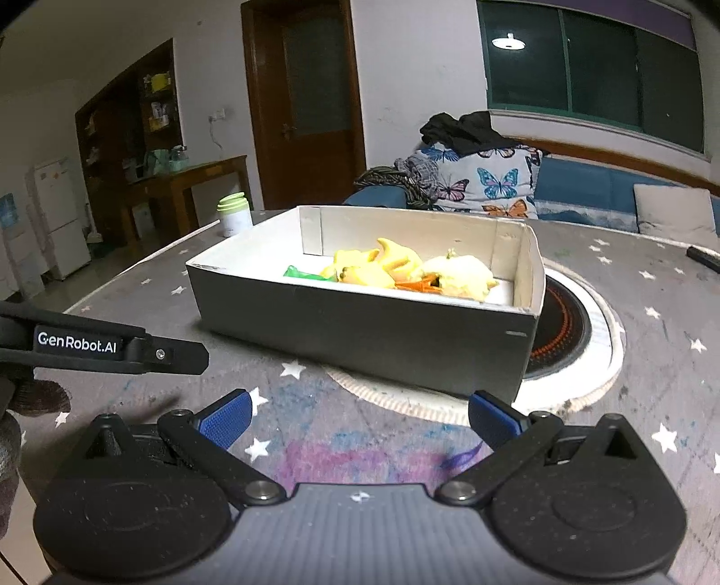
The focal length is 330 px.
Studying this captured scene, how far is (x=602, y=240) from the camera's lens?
0.45m

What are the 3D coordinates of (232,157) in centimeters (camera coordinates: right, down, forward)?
(-102.0, -123.4, 232.5)

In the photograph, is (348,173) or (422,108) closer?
(422,108)

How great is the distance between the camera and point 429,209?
5.113 feet

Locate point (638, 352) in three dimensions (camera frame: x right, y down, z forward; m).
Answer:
(0.243, 0.035, 0.215)

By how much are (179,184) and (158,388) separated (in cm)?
205.5

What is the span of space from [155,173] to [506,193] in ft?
7.52

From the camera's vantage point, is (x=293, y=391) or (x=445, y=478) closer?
(x=445, y=478)

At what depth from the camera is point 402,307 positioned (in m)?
0.19

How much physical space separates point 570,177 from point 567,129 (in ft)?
2.26

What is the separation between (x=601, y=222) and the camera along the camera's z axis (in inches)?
57.31

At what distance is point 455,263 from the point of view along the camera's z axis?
259mm

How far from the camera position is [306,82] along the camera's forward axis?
201.9cm

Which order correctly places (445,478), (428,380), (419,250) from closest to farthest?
(445,478) < (428,380) < (419,250)

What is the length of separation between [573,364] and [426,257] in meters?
0.20

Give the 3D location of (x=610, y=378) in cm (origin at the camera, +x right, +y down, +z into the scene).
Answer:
(19.0, 5.1, 19.8)

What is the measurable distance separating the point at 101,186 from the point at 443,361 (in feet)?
14.98

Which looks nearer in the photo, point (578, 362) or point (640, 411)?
point (640, 411)

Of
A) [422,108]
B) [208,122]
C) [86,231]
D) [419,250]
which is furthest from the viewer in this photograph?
[86,231]

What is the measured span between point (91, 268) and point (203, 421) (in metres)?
4.28

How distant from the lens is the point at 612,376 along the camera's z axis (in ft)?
0.66

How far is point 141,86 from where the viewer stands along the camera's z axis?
7.163ft

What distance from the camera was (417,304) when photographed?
0.617ft
